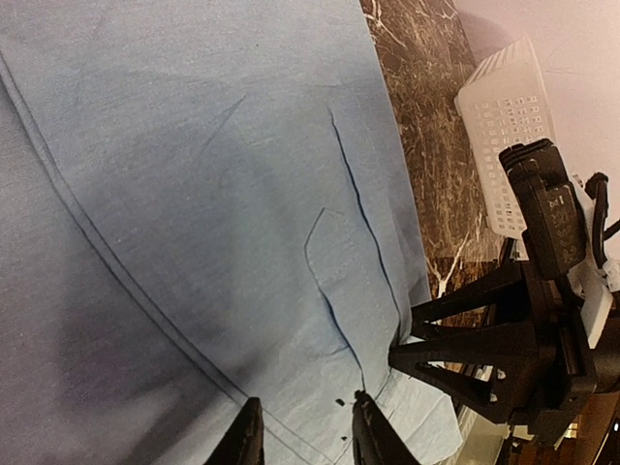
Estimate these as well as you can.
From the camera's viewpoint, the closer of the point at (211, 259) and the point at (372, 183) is the point at (211, 259).
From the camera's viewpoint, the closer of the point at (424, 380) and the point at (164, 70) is the point at (164, 70).
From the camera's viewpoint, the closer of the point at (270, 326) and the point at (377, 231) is the point at (270, 326).
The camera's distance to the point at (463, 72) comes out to 16 inches.
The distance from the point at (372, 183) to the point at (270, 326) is 4 inches.
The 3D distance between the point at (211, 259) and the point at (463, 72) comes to 18 inches.
